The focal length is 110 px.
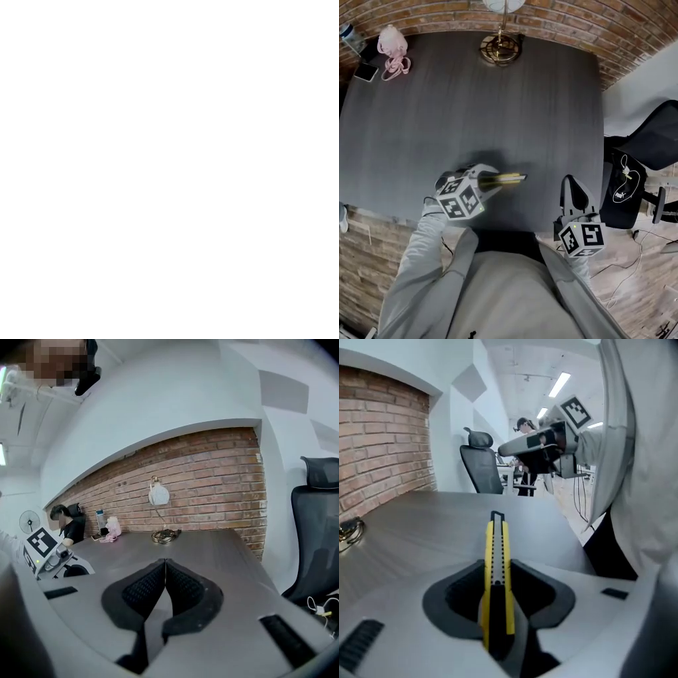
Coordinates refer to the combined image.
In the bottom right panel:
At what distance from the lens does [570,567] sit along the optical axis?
180 mm

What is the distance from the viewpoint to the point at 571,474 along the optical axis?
0.661 feet

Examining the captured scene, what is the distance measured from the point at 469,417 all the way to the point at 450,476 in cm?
60.1

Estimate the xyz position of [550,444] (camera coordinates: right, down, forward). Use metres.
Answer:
(0.079, -0.119, 0.176)

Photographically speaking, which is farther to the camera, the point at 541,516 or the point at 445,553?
the point at 541,516

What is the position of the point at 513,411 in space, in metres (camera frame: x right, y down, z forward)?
(0.308, -4.056, 3.567)

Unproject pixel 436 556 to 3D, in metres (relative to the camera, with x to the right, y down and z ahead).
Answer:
(-0.142, 0.097, 0.178)

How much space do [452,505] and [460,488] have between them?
1.570 feet

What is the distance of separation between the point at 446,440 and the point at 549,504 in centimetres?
76.5

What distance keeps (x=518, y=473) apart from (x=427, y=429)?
2.399 metres

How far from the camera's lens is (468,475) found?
87.4 centimetres

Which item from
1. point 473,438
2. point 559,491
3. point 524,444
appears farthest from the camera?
point 559,491

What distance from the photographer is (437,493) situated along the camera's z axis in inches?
18.62

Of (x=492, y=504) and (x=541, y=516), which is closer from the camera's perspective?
(x=541, y=516)

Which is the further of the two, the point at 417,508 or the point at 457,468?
the point at 457,468

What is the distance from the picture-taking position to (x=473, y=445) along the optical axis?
69.2cm

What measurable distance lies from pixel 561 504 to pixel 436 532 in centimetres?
263.0

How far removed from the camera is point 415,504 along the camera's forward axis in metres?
0.355

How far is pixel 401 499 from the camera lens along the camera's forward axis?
385mm

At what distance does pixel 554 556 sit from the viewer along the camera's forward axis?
204 mm

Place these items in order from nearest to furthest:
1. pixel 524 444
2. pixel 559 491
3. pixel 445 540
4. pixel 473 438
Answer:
pixel 524 444 → pixel 445 540 → pixel 473 438 → pixel 559 491

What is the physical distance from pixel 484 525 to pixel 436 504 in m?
0.247

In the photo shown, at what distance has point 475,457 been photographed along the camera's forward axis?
72.5cm
